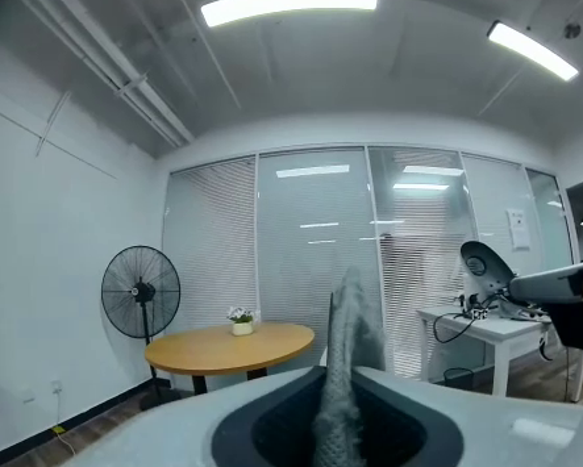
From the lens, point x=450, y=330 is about 1.27 m away.
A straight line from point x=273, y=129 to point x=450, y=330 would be 2.70 m long.
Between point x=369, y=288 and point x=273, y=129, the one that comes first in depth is point x=369, y=288.
